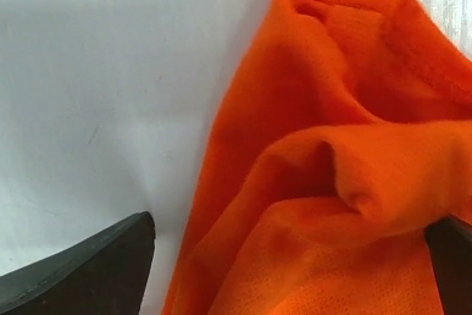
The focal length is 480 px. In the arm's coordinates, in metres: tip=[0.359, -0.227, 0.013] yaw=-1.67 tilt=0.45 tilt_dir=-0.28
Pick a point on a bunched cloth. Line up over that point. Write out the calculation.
Bunched cloth: at (389, 235)
Spot straight below the gripper: (287, 222)
Gap right in the image ≈ 0.024 m
Gap up in the image ≈ 0.011 m (measured parallel to the ground, though from here the point appears below the landing spot)
Image right, in the arm's axes = (cos(yaw), sin(yaw)) = (cos(-1.67), sin(-1.67)) = (-0.099, -0.995)
Image up, in the arm's axes = (-sin(yaw), cos(yaw)) = (0.995, -0.099)
Move = gap right * image right + gap up * image up = 0.024 * (-0.099, -0.995) + 0.011 * (0.995, -0.099) = (0.009, -0.025) m
New position = tip + move = (0.359, -0.227) + (0.009, -0.025) = (0.368, -0.252) m
Distance to move = sqrt(0.009^2 + (-0.025)^2) = 0.027 m
Lined up to begin with (within 0.02 m)? 0.027 >= 0.02, so no
